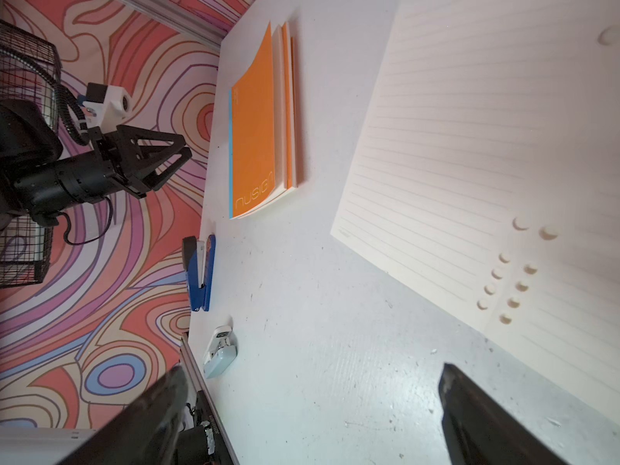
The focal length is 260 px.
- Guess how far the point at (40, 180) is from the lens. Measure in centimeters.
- Somewhere near 34.4 centimeters.
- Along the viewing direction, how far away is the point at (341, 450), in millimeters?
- I'd estimate 234 millimeters.
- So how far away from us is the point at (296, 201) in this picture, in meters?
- Looks like 0.324 meters.
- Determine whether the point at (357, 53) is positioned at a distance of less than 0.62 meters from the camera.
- yes
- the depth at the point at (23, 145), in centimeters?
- I'd say 32.9 centimeters.
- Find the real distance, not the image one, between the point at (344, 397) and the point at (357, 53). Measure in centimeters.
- approx 30.8 centimeters
